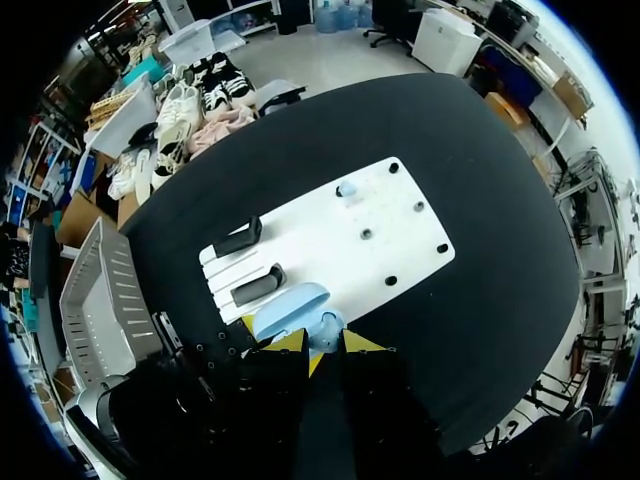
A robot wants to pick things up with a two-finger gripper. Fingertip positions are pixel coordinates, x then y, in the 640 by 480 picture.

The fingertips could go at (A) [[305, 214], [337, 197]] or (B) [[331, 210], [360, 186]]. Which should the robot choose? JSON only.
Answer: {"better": "B", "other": "finger_hits_object"}

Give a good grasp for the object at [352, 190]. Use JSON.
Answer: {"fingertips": [[329, 193], [363, 199]]}

